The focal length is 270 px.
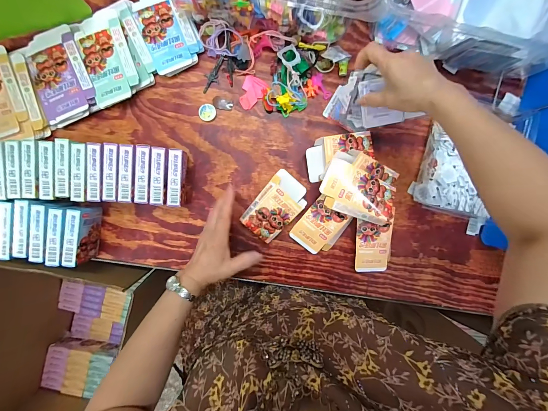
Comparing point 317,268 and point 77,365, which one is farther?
point 77,365

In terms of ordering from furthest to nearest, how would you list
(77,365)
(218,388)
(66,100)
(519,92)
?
(77,365) > (519,92) > (66,100) > (218,388)

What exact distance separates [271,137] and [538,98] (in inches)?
19.06

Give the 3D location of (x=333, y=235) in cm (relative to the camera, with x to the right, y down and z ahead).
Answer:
(10.9, 5.6, 49.4)

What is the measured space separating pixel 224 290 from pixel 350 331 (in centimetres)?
33.4

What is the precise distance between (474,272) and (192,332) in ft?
1.834

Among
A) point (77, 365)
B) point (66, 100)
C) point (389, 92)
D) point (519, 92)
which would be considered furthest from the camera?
point (77, 365)

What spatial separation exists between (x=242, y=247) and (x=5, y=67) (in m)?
0.510

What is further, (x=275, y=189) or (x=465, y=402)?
(x=275, y=189)

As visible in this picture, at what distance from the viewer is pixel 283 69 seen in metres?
0.478

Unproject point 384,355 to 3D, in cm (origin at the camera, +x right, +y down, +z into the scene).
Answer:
(10.0, 13.5, 24.4)

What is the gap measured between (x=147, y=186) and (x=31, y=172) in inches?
7.09

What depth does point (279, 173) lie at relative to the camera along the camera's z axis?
1.588 feet

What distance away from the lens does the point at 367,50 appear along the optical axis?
0.381 meters

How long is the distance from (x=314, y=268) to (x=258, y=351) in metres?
0.277

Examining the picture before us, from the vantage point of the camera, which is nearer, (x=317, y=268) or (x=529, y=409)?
(x=529, y=409)

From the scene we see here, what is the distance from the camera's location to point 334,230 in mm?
490

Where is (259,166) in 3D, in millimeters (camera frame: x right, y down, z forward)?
(-27, -73, 506)

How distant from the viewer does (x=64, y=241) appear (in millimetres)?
435

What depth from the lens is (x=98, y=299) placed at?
0.839 m

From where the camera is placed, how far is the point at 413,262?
528 mm

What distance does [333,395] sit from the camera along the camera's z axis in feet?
0.684

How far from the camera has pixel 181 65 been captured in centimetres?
47.9
